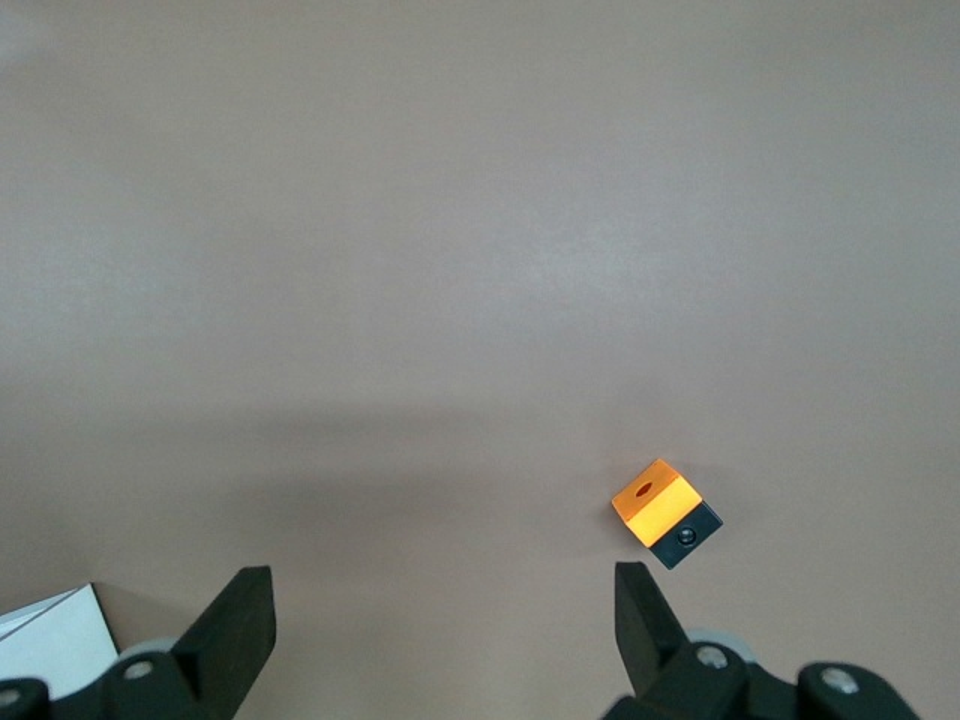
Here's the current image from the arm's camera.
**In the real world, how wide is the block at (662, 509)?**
About 90mm.

